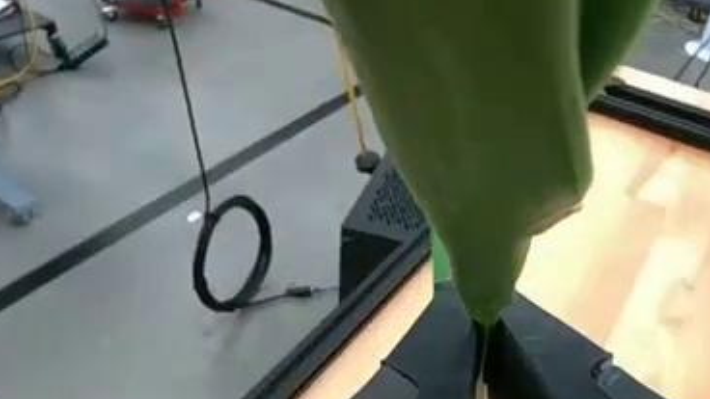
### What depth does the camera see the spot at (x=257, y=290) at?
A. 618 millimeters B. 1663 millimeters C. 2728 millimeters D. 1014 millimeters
B. 1663 millimeters

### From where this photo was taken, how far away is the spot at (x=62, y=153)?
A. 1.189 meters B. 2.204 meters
B. 2.204 meters

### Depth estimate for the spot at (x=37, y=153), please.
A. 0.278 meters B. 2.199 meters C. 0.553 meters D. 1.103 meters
B. 2.199 meters

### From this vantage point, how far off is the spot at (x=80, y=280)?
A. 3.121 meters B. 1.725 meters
B. 1.725 meters

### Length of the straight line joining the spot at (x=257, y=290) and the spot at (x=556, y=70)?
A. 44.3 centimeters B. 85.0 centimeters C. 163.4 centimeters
C. 163.4 centimeters

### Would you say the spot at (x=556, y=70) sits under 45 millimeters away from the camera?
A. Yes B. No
B. No

